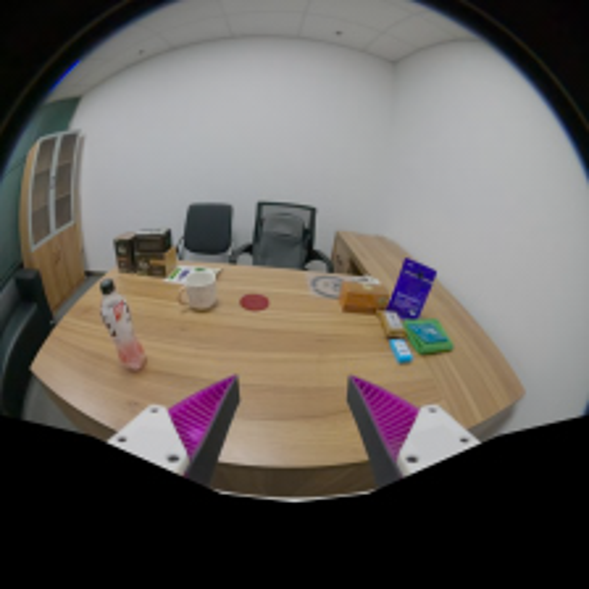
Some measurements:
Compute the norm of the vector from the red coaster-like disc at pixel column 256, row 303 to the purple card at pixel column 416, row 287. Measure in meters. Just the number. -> 0.518
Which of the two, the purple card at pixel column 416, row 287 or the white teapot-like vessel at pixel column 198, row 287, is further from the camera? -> purple card
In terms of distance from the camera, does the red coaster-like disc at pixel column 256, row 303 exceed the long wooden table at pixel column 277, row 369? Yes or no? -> Yes.
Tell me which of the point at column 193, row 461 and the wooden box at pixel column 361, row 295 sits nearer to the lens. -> point at column 193, row 461
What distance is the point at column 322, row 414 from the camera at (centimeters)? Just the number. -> 39.7
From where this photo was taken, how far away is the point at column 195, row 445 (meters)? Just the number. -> 0.075
